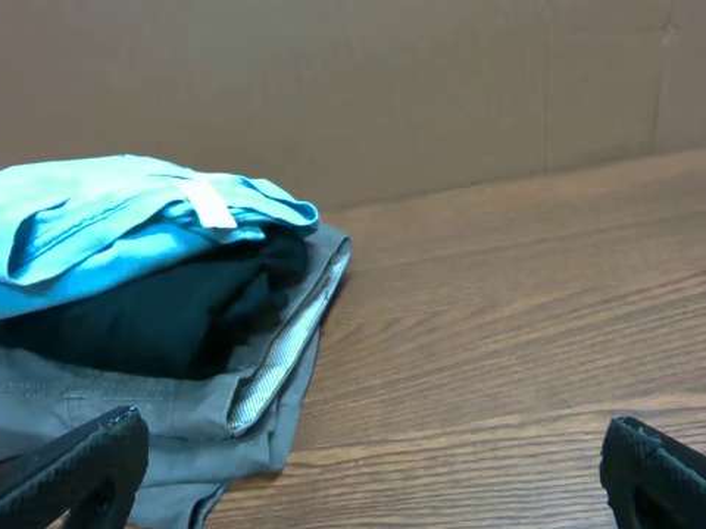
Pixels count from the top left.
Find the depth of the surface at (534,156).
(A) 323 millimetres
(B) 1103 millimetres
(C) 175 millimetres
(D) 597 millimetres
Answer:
D
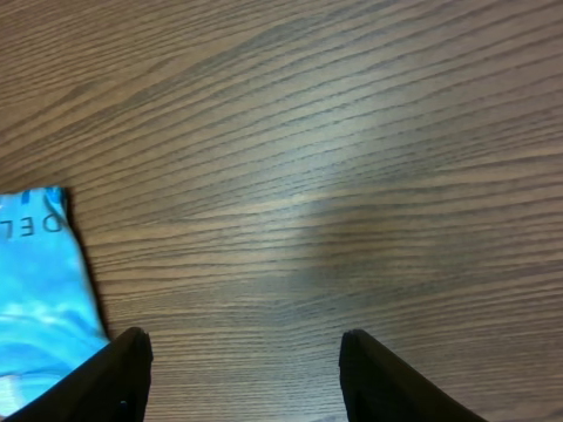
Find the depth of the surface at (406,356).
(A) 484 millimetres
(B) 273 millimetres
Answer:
B
